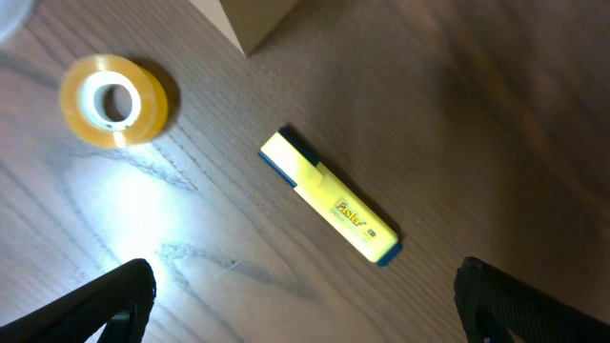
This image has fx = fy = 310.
The yellow highlighter at column 328, row 210 has a depth from the camera of 202 millimetres.
The true width of the yellow highlighter at column 328, row 210 is 25 millimetres.
The estimated length of the yellow highlighter at column 328, row 210 is 114 millimetres.
